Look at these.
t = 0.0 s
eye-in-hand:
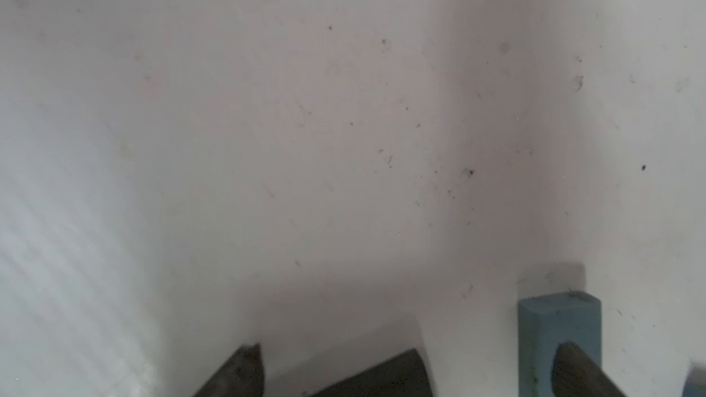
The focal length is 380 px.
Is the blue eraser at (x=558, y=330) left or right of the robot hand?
Right, judging by the image.

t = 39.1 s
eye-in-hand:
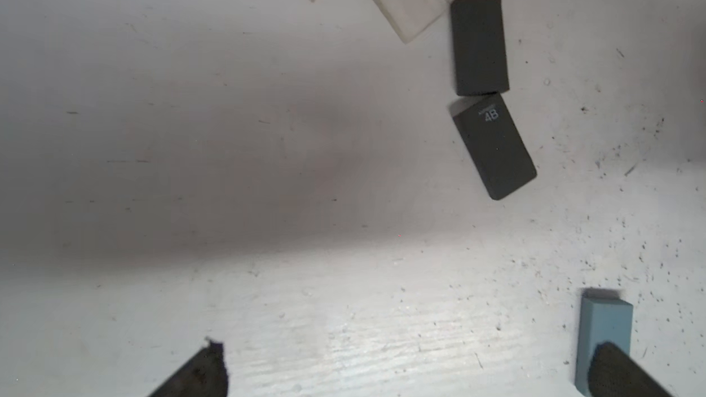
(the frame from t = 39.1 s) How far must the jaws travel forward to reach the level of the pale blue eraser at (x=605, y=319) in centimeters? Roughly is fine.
Roughly 7 cm.

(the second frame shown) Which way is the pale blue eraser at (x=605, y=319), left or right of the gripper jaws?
Right, that's it.

